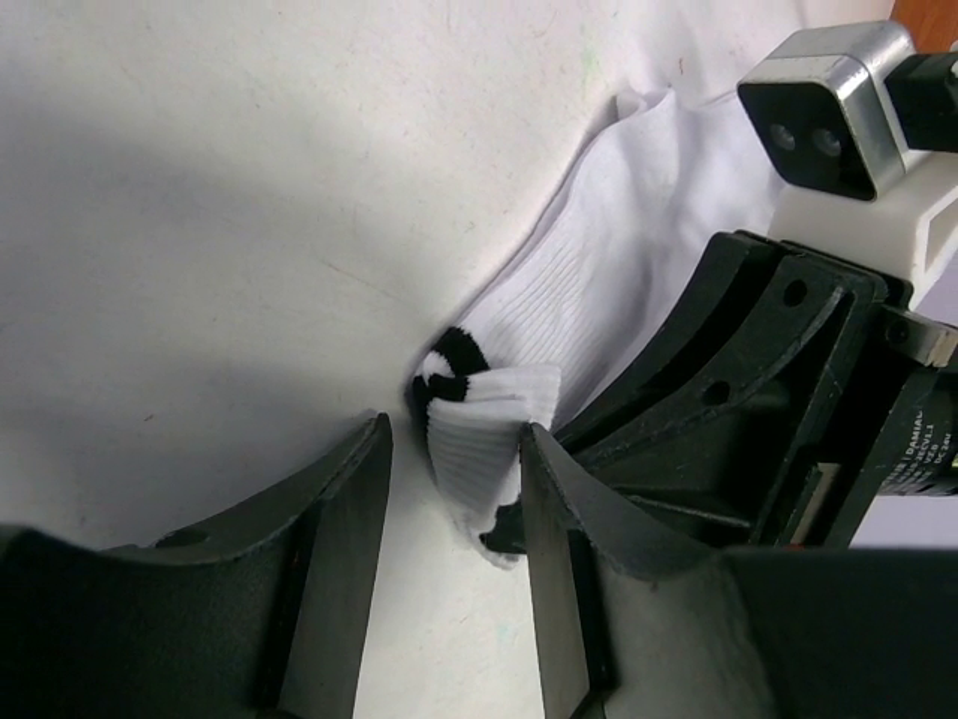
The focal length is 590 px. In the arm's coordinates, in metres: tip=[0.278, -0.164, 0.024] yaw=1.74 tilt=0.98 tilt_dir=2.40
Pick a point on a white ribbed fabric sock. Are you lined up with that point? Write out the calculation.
White ribbed fabric sock: at (674, 176)
Going straight down, the gripper lands at: (435, 425)
Gap right in the image ≈ 0.141 m
Gap up in the image ≈ 0.059 m
Image right, in the arm's axes = (cos(yaw), sin(yaw)) = (cos(1.74), sin(1.74)) = (-0.168, 0.986)
Image up, in the arm's axes = (-sin(yaw), cos(yaw)) = (-0.986, -0.168)
Move = gap right × image right + gap up × image up = 0.141 × (-0.168, 0.986) + 0.059 × (-0.986, -0.168) = (-0.082, 0.129) m
New position = tip + move = (0.278, -0.164) + (-0.082, 0.129) = (0.196, -0.035) m
Length of the move = √((-0.082)² + 0.129²) = 0.153 m
Lined up (within 0.02 m)? 0.153 ≥ 0.02, so no
